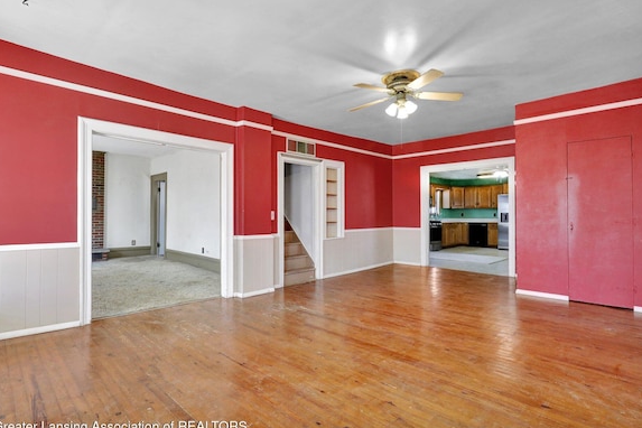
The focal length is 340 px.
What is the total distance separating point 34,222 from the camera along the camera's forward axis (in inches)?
129

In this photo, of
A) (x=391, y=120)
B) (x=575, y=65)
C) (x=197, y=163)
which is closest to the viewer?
(x=575, y=65)

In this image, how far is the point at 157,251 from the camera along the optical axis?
30.7 ft

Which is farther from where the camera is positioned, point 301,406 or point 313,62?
point 313,62

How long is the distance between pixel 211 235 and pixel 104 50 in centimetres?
438

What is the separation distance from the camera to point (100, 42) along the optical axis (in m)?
3.12

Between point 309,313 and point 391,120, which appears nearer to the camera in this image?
point 309,313

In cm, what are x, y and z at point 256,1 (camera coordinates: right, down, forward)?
(-50, -163, 256)

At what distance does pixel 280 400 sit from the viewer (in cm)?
218

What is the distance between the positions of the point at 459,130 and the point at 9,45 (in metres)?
6.60

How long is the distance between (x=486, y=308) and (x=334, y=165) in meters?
3.66

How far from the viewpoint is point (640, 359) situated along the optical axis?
2.84 meters

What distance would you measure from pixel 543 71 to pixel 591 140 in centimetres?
136

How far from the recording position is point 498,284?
18.9 ft

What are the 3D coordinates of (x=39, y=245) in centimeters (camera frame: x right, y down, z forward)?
(-278, 32, 331)

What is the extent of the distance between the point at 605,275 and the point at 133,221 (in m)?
9.92

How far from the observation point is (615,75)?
13.2 feet

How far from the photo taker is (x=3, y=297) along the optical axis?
3130mm

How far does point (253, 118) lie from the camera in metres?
5.04

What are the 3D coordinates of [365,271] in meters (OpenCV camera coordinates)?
(0.92, 1.19, 7.04)

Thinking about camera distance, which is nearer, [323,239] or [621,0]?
[621,0]

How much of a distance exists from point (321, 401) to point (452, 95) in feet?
10.4

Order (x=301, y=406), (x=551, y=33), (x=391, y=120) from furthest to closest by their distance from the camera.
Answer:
(x=391, y=120), (x=551, y=33), (x=301, y=406)
